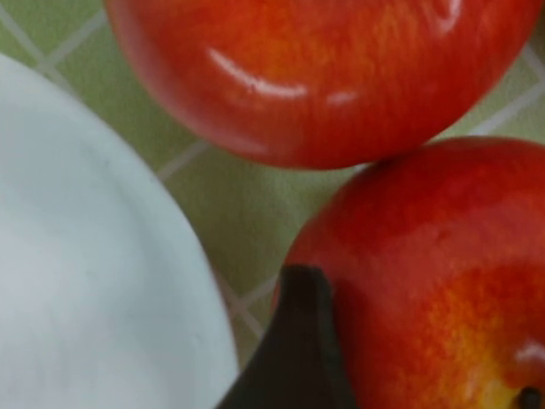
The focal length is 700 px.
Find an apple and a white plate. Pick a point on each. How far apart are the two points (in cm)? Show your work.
Apple: pixel (316, 29), depth ≈ 10.6 cm
White plate: pixel (60, 311), depth ≈ 18.5 cm
Gap in the image plane ≈ 8.4 cm
Depth gap = 18.5 − 10.6 = 7.9 cm
Straight-line distance = √(gap in the image plane² + depth gap²) = √(8.4² + 7.9²) = 11.5 cm
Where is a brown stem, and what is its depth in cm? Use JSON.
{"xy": [531, 398], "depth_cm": 11.1}
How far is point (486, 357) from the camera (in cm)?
11.1
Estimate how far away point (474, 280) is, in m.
0.11
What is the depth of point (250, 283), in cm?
18.1
